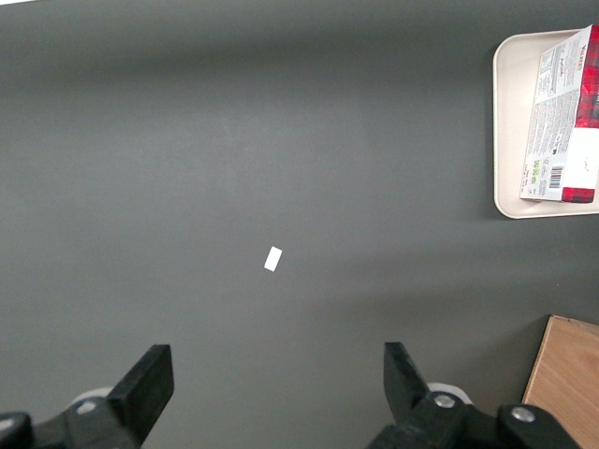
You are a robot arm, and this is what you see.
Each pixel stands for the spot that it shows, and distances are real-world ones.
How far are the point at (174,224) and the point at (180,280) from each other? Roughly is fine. About 9 cm
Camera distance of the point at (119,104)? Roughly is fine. About 54 cm
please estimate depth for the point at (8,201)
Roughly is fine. About 57 cm
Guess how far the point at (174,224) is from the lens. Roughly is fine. About 57 cm
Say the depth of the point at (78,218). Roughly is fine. About 57 cm
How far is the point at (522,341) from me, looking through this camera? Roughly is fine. About 57 cm
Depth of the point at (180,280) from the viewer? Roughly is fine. About 58 cm
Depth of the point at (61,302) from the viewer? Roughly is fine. About 59 cm
